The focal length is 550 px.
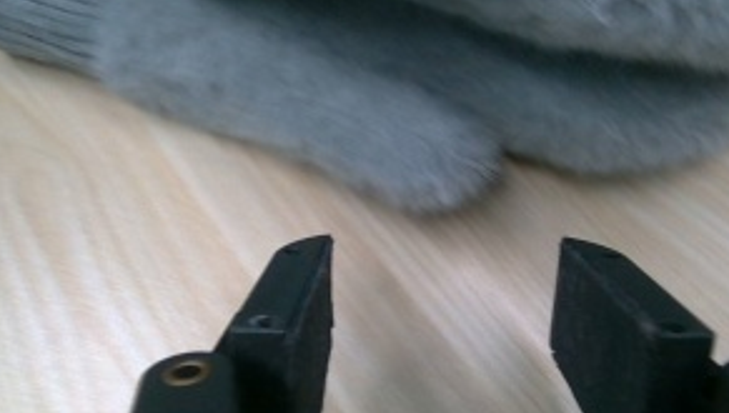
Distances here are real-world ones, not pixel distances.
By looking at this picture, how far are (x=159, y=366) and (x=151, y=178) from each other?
98 mm

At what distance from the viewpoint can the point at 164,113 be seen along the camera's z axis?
0.163 m

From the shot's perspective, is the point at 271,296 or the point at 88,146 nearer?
the point at 271,296

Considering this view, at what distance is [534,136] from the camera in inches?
5.33

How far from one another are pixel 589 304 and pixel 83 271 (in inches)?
4.78

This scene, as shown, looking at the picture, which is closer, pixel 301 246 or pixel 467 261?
pixel 301 246

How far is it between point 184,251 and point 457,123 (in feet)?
0.249

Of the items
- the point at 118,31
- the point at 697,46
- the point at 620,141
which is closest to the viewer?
the point at 697,46

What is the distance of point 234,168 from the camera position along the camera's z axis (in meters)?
0.152

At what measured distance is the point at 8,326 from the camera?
135mm

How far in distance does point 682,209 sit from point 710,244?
11 millimetres

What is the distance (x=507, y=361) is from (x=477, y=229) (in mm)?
34

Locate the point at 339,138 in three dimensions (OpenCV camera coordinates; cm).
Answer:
(-0.6, -1.7, 13.7)

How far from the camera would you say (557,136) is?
5.27 inches

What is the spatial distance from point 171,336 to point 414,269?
0.060 m

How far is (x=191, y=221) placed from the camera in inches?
5.72

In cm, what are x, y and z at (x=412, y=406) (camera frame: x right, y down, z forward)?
(1.0, 4.3, 11.5)

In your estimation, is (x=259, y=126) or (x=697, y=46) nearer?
(x=697, y=46)

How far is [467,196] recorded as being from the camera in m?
0.133

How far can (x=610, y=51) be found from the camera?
117mm

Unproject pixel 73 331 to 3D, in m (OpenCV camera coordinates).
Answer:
(-0.070, 0.030, 0.133)

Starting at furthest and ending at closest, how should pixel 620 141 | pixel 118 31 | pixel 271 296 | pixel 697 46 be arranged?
pixel 118 31
pixel 620 141
pixel 697 46
pixel 271 296

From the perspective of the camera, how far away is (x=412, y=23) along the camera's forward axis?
138 mm
